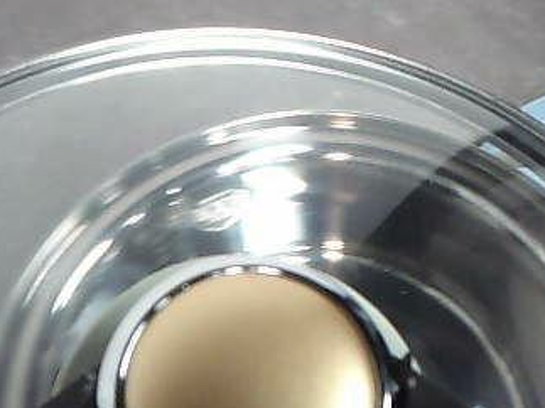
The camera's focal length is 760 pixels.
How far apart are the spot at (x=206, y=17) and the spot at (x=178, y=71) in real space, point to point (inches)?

They're about 16.0 in apart.

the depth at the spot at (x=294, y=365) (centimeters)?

It's 10.6 cm away.

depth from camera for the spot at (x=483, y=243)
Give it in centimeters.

I'd estimate 17.6 cm.

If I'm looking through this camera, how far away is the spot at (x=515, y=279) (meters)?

Roughly 0.174 m.

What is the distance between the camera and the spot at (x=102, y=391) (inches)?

Roughly 4.4 in.

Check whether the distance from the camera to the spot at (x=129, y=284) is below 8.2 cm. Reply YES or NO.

NO

